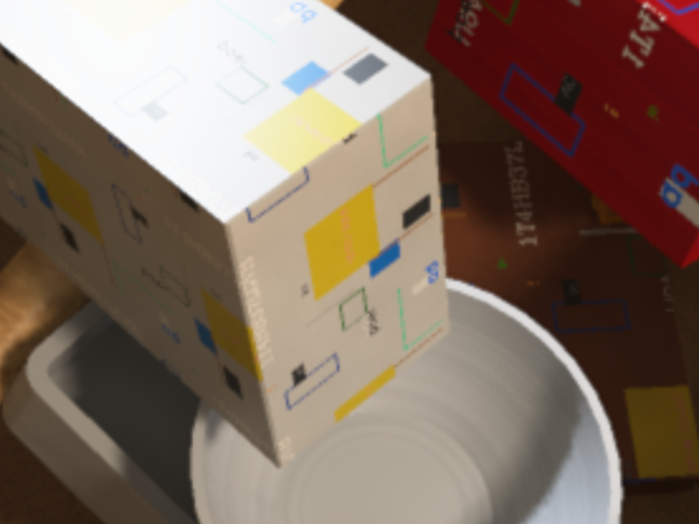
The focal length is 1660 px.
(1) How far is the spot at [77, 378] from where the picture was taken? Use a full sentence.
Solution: Measured from the camera, the spot at [77, 378] is 50.3 cm away.
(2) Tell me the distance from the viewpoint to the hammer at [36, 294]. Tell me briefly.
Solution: The depth at the hammer at [36, 294] is 48.2 cm.
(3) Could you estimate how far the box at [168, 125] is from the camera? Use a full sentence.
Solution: In this image, the depth of the box at [168, 125] is roughly 37.9 cm.
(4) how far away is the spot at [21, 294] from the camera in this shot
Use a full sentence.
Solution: Measured from the camera, the spot at [21, 294] is 48.2 cm away.
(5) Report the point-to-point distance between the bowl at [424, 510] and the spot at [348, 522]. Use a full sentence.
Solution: The real-world distance between the bowl at [424, 510] and the spot at [348, 522] is approximately 2.3 cm.
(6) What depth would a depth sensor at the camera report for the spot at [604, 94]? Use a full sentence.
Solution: The distance from the camera to the spot at [604, 94] is 52.5 cm.
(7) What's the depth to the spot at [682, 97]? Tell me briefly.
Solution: The spot at [682, 97] sits 50.2 cm from the camera.
